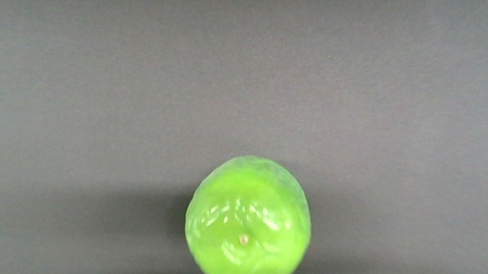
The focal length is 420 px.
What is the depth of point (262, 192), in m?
0.211
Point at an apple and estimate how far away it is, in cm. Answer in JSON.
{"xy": [248, 222], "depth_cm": 20.5}
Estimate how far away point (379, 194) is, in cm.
27.1
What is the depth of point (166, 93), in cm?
27.1
